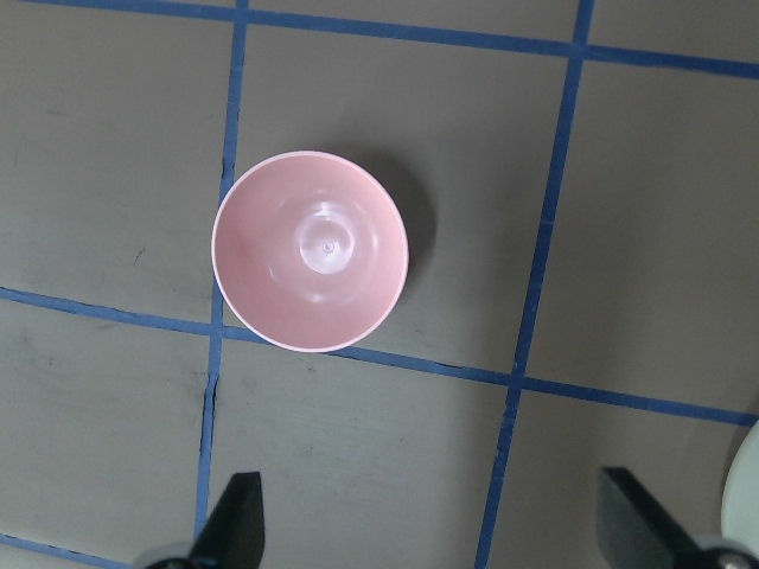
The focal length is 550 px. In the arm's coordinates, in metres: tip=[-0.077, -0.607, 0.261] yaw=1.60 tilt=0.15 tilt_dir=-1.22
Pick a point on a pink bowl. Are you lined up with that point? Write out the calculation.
Pink bowl: at (310, 248)
Where the gripper would land: (448, 309)
Gap right in the image ~ -0.105 m
Gap up in the image ~ 0.047 m
Image right, in the arm's axes = (cos(yaw), sin(yaw)) = (cos(1.60), sin(1.60)) = (-0.029, 1.000)
Image up, in the arm's axes = (-sin(yaw), cos(yaw)) = (-1.000, -0.029)
Move = gap right * image right + gap up * image up = -0.105 * (-0.029, 1.000) + 0.047 * (-1.000, -0.029) = (-0.044, -0.106) m
Goal = tip + move = (-0.077, -0.607) + (-0.044, -0.106) = (-0.121, -0.713) m
Distance to move = sqrt((-0.044)**2 + (-0.106)**2) = 0.115 m
Lined up (within 0.02 m)? 0.115 >= 0.02, so no
